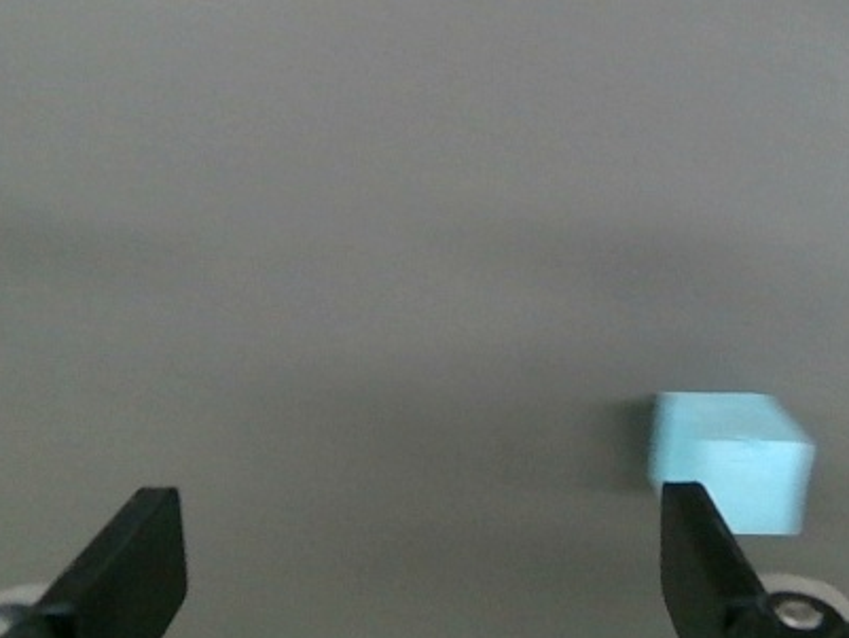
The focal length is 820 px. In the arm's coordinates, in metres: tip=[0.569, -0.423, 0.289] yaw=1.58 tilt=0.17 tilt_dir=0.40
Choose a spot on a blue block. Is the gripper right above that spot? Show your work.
Blue block: pixel (739, 446)
Where the gripper would land: (420, 207)
Error right in the picture ≈ 0.156 m
Error up in the picture ≈ -0.110 m
Picture right, in the arm's axes = (cos(yaw), sin(yaw)) = (cos(1.58), sin(1.58)) = (-0.009, 1.000)
Picture up, in the arm's axes = (-sin(yaw), cos(yaw)) = (-1.000, -0.009)
Move = error right × picture right + error up × picture up = 0.156 × (-0.009, 1.000) + (-0.110) × (-1.000, -0.009) = (0.109, 0.157) m
Goal = tip + move = (0.569, -0.423) + (0.109, 0.157) = (0.678, -0.266) m
Length of the move = √(0.109² + 0.157²) = 0.191 m
Lined up (within 0.02 m)? 0.191 ≥ 0.02, so no
